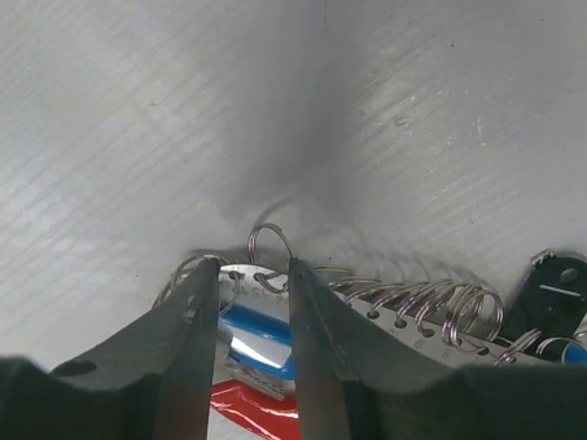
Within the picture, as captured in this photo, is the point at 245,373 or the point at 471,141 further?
the point at 245,373

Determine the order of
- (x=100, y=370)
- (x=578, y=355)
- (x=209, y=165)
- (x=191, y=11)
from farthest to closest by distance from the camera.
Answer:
(x=578, y=355) > (x=209, y=165) > (x=191, y=11) > (x=100, y=370)

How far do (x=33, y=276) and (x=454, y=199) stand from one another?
15.0 centimetres

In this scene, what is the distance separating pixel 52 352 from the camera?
20.0 cm

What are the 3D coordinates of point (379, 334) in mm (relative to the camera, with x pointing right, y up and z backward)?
(15, -20, -92)

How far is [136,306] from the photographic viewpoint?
18.6cm

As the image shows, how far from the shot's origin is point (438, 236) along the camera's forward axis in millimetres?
167

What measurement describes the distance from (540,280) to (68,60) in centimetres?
16.3

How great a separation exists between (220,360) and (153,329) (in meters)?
0.10

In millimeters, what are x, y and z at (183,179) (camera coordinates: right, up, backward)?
(-35, 13, -158)

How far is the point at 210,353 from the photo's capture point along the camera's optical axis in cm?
12.3

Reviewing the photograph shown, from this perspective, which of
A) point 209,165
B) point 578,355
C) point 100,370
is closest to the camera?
point 100,370

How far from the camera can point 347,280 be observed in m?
0.18

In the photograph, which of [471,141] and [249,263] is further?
[249,263]

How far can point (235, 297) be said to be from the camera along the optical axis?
0.585 feet

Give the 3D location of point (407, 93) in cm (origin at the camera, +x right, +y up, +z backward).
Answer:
(3.2, 3.5, -14.3)

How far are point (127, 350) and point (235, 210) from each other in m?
0.09

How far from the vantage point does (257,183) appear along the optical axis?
15.8 cm

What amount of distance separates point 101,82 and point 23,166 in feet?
0.14

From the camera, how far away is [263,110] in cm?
14.6

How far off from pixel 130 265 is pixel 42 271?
0.03 metres

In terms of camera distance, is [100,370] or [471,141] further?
[471,141]

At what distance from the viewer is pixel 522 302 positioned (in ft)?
0.57
